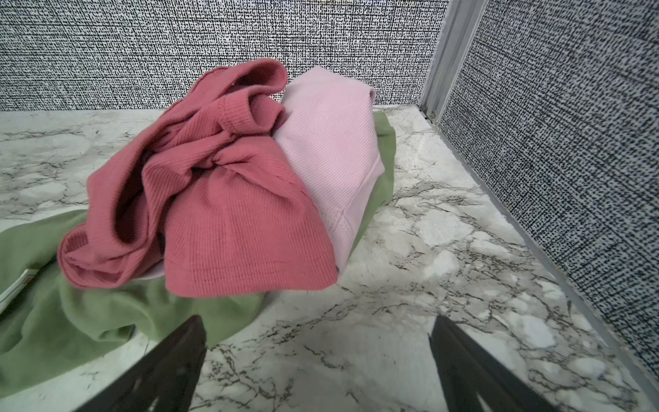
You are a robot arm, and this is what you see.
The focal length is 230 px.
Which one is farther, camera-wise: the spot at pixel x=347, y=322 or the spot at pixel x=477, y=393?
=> The spot at pixel x=347, y=322.
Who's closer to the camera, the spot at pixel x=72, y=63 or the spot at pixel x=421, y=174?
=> The spot at pixel x=421, y=174.
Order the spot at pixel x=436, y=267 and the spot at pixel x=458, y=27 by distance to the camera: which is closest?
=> The spot at pixel x=436, y=267.
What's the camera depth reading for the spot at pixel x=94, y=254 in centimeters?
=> Approximately 13.4 centimetres.
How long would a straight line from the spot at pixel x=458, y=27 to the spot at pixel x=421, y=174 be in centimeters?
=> Approximately 26.0 centimetres.
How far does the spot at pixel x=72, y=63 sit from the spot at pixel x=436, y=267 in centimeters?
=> Approximately 58.2 centimetres.
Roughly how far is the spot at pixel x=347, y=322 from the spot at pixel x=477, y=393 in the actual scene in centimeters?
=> Approximately 10.9 centimetres.
